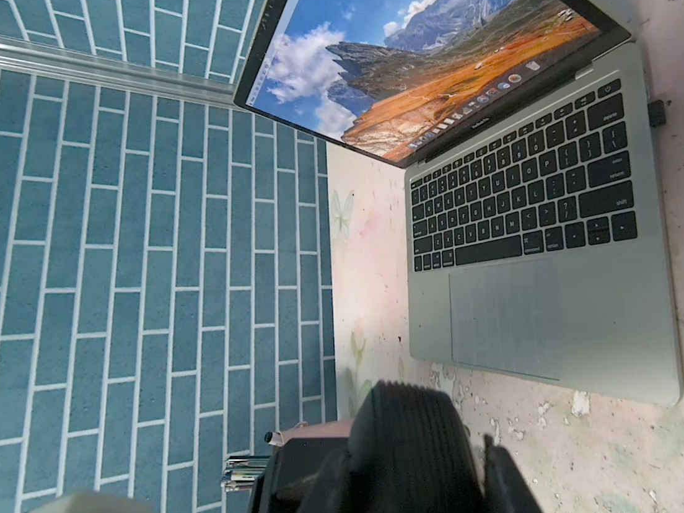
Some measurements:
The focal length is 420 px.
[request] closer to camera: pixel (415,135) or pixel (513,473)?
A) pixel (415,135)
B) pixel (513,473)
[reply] B
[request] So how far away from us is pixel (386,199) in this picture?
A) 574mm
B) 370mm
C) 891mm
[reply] A
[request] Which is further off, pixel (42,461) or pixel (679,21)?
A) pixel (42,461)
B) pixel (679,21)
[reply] A
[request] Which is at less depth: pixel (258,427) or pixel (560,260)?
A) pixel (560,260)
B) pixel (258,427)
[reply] A
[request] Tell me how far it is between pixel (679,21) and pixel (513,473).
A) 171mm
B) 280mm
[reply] B
